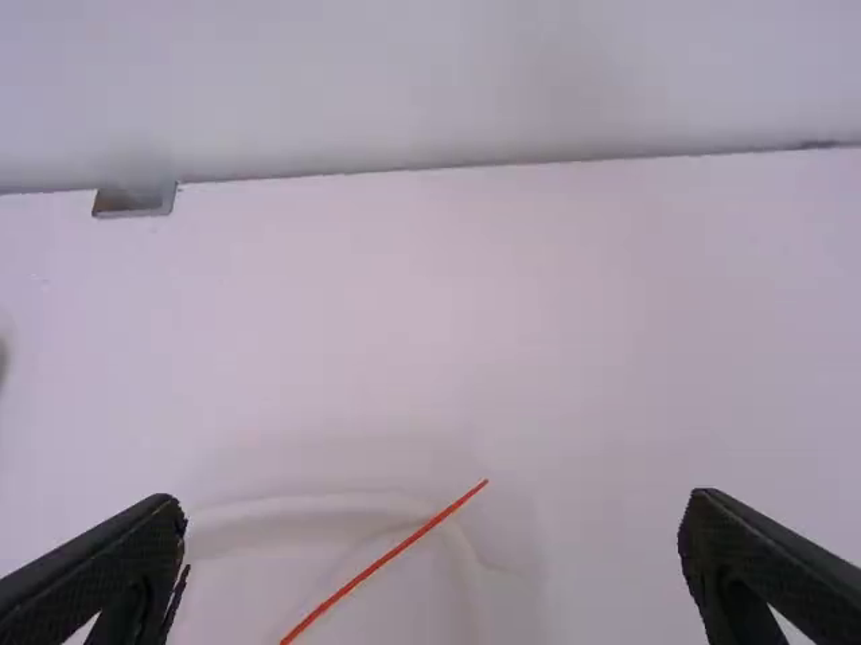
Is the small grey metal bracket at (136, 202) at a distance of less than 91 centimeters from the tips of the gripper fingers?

Yes

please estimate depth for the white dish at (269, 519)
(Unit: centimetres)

The white dish at (269, 519) is at a depth of 28.3 centimeters.

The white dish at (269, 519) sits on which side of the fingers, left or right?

To line up with the white dish at (269, 519), the gripper must shift left.

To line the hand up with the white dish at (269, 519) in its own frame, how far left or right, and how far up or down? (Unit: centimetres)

The alignment correction needed for the white dish at (269, 519) in the end effector's frame is 8.9 centimeters to the left and 14.3 centimeters down.

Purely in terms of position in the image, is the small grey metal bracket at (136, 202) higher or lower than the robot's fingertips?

In the image, the small grey metal bracket at (136, 202) appears higher than the robot's fingertips.

